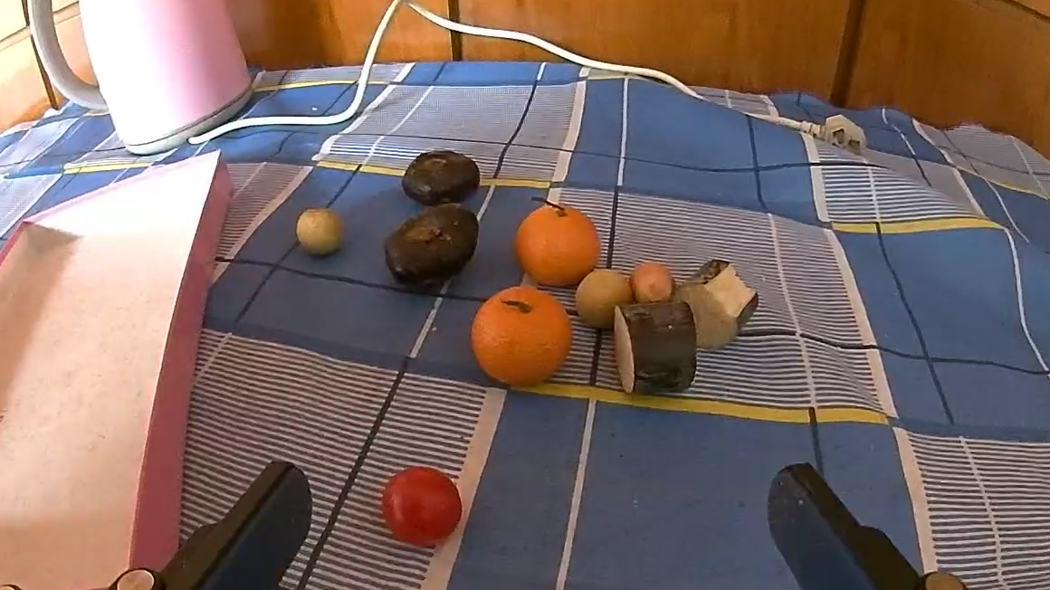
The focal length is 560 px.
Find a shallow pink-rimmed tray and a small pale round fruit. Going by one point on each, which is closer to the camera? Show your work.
Shallow pink-rimmed tray: at (70, 353), depth ≈ 22.1 cm
Small pale round fruit: at (603, 283), depth ≈ 24.5 cm
Comparison: 22.1 < 24.5
Closer: shallow pink-rimmed tray
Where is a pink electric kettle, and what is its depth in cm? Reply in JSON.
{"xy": [160, 38], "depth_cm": 35.6}
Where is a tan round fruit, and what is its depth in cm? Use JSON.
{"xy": [653, 283], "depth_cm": 23.7}
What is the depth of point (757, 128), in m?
0.360
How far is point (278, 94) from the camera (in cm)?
47.7
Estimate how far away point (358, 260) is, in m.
0.286
